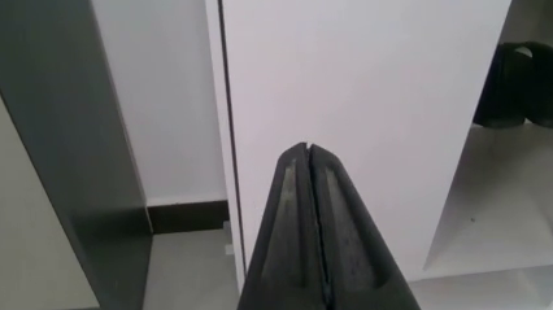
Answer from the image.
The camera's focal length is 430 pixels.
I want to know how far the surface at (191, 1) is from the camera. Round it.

Somewhere near 24 inches.

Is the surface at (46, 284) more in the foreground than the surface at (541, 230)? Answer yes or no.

Yes

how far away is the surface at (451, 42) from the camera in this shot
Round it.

Close to 15 inches.

